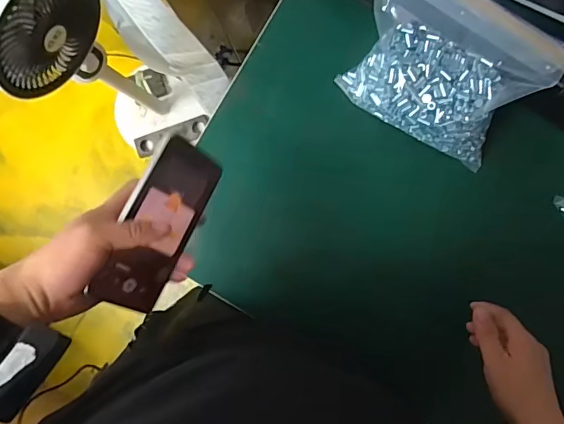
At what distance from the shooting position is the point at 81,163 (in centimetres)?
139.6

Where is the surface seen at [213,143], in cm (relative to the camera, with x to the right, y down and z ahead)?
(-9.6, -9.7, 66.9)

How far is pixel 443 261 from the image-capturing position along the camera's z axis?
61.3 cm

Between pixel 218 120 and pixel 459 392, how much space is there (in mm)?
464

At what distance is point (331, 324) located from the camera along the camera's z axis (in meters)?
0.673

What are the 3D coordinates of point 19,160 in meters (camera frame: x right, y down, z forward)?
(-0.768, -0.153, 1.414)

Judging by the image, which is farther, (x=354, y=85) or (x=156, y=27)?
(x=156, y=27)

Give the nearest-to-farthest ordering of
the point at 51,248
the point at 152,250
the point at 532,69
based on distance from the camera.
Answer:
the point at 51,248
the point at 152,250
the point at 532,69

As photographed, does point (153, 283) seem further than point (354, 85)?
No

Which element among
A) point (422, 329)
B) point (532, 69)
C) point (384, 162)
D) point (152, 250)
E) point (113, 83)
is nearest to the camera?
point (152, 250)

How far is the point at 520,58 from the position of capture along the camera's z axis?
0.545m

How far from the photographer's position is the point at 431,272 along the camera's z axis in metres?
0.618

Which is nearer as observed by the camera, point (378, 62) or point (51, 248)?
point (51, 248)

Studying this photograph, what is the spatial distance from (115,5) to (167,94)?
68.6cm

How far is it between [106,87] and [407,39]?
0.998 meters

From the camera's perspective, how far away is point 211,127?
660mm

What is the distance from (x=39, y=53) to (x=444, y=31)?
59.1 cm

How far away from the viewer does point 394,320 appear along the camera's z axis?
630 mm

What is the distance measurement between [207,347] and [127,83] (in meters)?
1.108

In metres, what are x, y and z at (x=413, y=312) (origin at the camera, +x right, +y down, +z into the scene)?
(0.175, 0.133, 0.618)

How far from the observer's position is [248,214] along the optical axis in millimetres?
708

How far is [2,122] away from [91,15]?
767mm

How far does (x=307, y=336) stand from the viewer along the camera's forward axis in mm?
680
